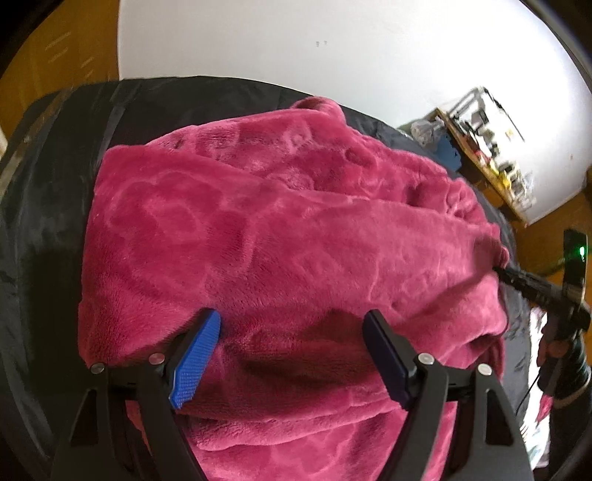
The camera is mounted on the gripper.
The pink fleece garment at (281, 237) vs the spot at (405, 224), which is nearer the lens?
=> pink fleece garment at (281, 237)
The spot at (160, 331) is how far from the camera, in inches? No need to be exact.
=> 3
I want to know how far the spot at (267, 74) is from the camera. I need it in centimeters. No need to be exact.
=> 107
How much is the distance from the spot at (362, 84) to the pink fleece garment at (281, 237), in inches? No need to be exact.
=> 58
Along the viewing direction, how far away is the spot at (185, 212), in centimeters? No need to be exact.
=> 11
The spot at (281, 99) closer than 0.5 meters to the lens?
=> yes
